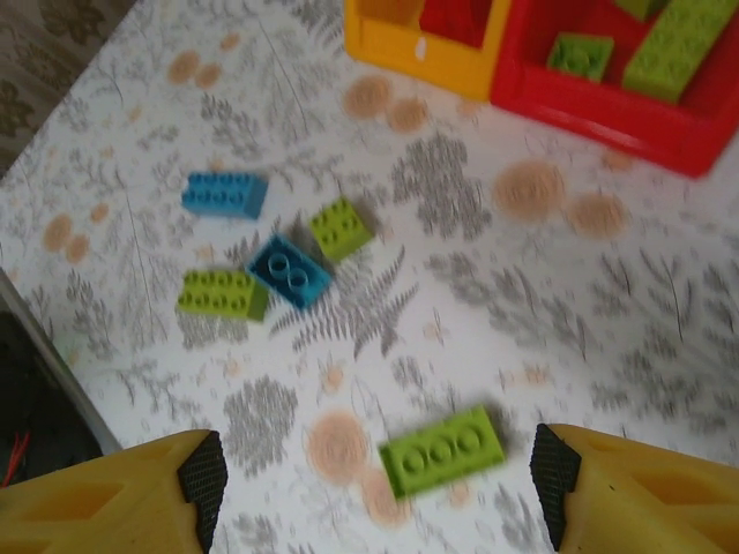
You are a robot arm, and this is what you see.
Does the straight-line distance between the gripper's fingertips and the lime green brick at (422,461) exceed 100 mm? Answer yes or no. Answer: Yes
From the camera's view, does the lime green brick at (422,461) sit to the right or to the left of the blue lego at (278,266)? Answer: right
Tell me whether the blue lego at (278,266) needs to go down or up in the image to reach the lime green brick at (422,461). Answer: down
Moving forward 88 mm, would the gripper's fingertips go farther than the blue lego at (278,266)? Answer yes or no. Answer: No
